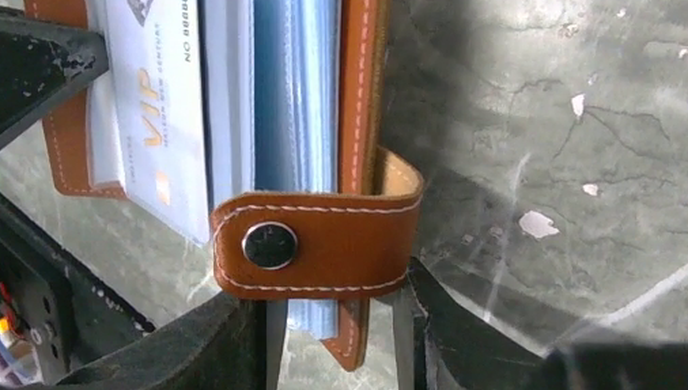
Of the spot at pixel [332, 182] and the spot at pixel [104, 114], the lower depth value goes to the spot at pixel [332, 182].
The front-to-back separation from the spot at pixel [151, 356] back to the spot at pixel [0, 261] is 262 mm.
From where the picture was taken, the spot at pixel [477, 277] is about 146 mm away.
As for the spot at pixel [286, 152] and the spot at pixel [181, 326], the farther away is the spot at pixel [286, 152].
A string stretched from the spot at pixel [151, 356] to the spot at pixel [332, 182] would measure 63 mm.
